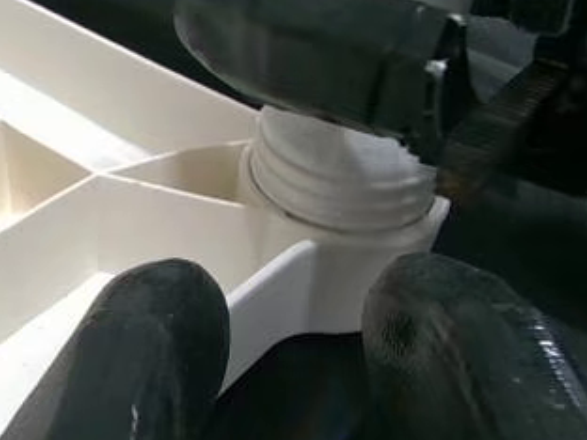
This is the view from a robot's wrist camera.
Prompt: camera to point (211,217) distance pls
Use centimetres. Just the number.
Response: 18.5

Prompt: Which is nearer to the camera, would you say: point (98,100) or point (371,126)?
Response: point (371,126)

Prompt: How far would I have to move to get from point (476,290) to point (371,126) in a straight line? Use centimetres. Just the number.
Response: 7.2

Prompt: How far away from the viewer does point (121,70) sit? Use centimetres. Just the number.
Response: 23.0

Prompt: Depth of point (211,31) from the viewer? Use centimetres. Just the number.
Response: 16.5

